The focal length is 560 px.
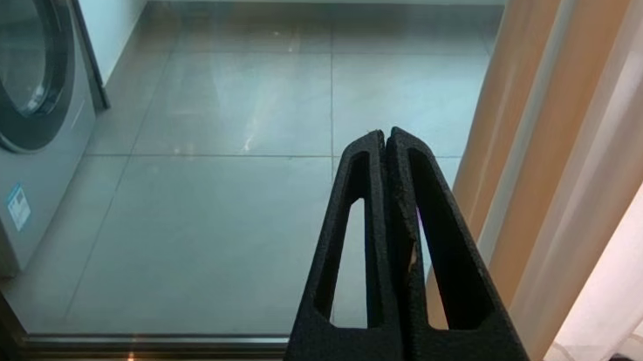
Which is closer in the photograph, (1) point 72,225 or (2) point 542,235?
(2) point 542,235

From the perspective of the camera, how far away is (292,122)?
1.696 meters

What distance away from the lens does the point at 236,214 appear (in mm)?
1458

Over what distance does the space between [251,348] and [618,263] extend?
0.672 m

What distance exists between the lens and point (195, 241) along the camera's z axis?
4.587 feet

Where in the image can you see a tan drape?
(564, 30)

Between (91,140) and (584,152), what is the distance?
1.457 metres

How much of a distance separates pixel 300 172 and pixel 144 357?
66.2 centimetres

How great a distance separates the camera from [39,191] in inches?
51.67

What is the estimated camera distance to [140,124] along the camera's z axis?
5.552ft

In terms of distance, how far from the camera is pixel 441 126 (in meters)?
1.675

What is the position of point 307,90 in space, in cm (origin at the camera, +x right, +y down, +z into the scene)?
(-4.3, -29.0, 179.7)

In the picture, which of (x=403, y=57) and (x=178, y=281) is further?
(x=403, y=57)

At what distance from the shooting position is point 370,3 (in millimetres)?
2085

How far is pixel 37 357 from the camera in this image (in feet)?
3.579

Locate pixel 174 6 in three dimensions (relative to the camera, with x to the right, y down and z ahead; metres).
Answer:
(-0.560, -0.667, 2.142)

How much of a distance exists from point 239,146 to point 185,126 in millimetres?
193

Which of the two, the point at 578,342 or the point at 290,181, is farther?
the point at 290,181
